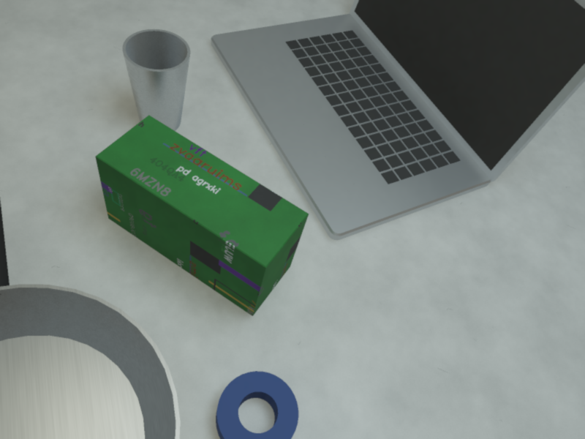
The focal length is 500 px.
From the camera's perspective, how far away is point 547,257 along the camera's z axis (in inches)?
22.54

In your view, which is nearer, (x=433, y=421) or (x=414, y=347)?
(x=433, y=421)

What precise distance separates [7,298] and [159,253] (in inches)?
5.32

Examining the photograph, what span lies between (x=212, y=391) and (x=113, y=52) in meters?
0.445

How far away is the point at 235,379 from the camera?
0.414 m

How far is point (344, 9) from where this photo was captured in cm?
78.6

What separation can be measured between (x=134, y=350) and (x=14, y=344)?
0.335 ft

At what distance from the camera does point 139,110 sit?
549 mm

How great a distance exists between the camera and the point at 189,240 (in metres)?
0.434

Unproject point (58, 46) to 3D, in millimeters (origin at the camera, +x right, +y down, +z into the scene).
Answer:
(-291, -215, 626)

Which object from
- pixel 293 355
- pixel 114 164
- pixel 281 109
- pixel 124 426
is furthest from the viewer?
pixel 281 109

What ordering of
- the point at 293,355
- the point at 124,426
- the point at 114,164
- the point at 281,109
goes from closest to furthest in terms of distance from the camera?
1. the point at 124,426
2. the point at 114,164
3. the point at 293,355
4. the point at 281,109

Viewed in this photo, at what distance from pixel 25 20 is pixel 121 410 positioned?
1.688 ft

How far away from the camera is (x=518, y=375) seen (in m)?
0.482

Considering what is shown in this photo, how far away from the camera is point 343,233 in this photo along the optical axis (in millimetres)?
527

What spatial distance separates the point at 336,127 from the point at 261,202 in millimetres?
226

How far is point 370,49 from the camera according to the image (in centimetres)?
71.8

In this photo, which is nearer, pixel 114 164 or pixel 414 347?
pixel 114 164

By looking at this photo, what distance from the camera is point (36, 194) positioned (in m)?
0.501

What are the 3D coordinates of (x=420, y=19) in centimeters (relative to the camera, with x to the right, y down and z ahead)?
(16.5, -25.8, 64.9)

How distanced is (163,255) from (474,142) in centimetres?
39.5

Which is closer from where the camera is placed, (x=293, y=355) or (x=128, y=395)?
(x=128, y=395)

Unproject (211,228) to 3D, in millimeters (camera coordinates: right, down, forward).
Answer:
(-65, 7, 403)
